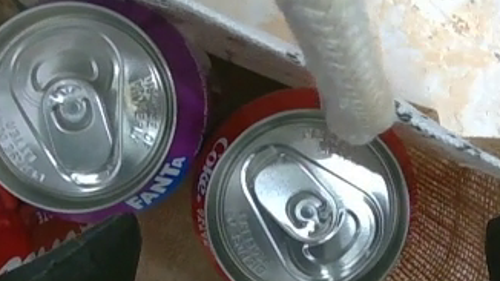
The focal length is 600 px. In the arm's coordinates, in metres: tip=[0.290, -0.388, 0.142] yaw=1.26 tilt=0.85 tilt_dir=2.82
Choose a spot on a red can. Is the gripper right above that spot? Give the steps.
Red can: pixel (299, 211)
Going straight down, the gripper lands at: (313, 227)
Gap right in the image ≈ -0.004 m
Gap up in the image ≈ 0.005 m
Image right, in the arm's axes = (cos(yaw), sin(yaw)) = (cos(1.26), sin(1.26)) = (0.306, 0.952)
Image up, in the arm's axes = (-sin(yaw), cos(yaw)) = (-0.952, 0.306)
Move = gap right × image right + gap up × image up = -0.004 × (0.306, 0.952) + 0.005 × (-0.952, 0.306) = (-0.006, -0.002) m
Goal = tip + move = (0.290, -0.388) + (-0.006, -0.002) = (0.284, -0.390) m
Distance to move = √((-0.006)² + (-0.002)²) = 0.006 m
Lined up (within 0.02 m)? 0.006 < 0.02, so yes
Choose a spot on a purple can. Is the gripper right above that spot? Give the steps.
Purple can: pixel (85, 92)
Going straight down, the gripper lands at: (313, 227)
Gap right in the image ≈ -0.058 m
Gap up in the image ≈ 0.035 m
Image right, in the arm's axes = (cos(yaw), sin(yaw)) = (cos(1.26), sin(1.26)) = (0.306, 0.952)
Image up, in the arm's axes = (-sin(yaw), cos(yaw)) = (-0.952, 0.306)
Move = gap right × image right + gap up × image up = -0.058 × (0.306, 0.952) + 0.035 × (-0.952, 0.306) = (-0.051, -0.045) m
Goal = tip + move = (0.290, -0.388) + (-0.051, -0.045) = (0.239, -0.433) m
Distance to move = √((-0.051)² + (-0.045)²) = 0.068 m
Lined up (within 0.02 m)? 0.068 ≥ 0.02, so no
